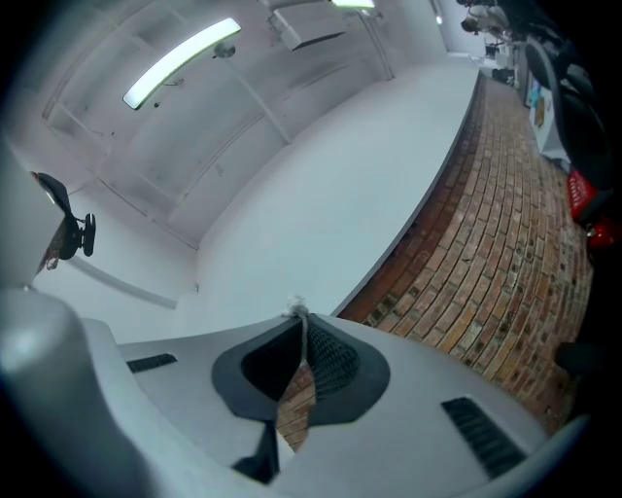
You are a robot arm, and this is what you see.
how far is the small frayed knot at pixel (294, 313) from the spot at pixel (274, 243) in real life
My estimate is 78.0 centimetres.
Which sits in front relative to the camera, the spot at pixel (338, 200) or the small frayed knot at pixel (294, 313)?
The closer one is the small frayed knot at pixel (294, 313).
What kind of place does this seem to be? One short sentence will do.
It is an indoor room with a white ceiling, ceiling lights and a wall that is part brick.
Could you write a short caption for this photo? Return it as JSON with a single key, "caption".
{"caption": "Fisheye view past a pale gripper toward a white and brick wall"}
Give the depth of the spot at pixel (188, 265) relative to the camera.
It's 125.6 centimetres away.
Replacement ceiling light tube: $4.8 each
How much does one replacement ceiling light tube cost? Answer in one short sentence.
One replacement ceiling light tube costs $4.8.
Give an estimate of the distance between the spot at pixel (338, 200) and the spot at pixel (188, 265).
153.5 centimetres or so.
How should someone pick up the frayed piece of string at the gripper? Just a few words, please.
Pinch it gently
